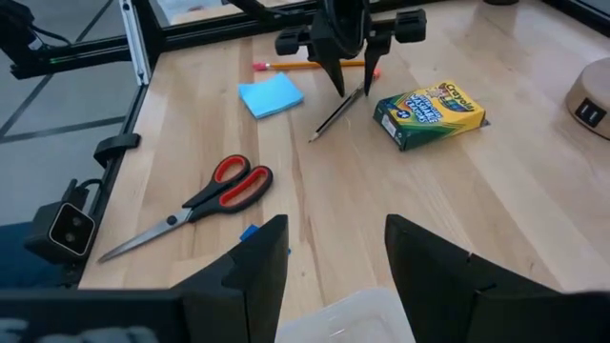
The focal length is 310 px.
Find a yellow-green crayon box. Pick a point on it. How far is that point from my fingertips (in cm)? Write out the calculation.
Where the fingertips would meet: pixel (336, 225), depth ≈ 10.9 cm
Yellow-green crayon box: pixel (422, 115), depth ≈ 35.7 cm
Ahead = object depth − fingertip depth = 35.7 − 10.9 = 24.8 cm
Right of the fingertips ≈ 12.4 cm
Down from the fingertips ≈ -8.5 cm
Total distance = √(ahead² + right² + down²) = √(24.8² + 12.4² + (-8.5)²) = 29.0 cm
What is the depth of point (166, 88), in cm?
51.4
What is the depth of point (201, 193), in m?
0.340
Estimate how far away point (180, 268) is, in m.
0.293
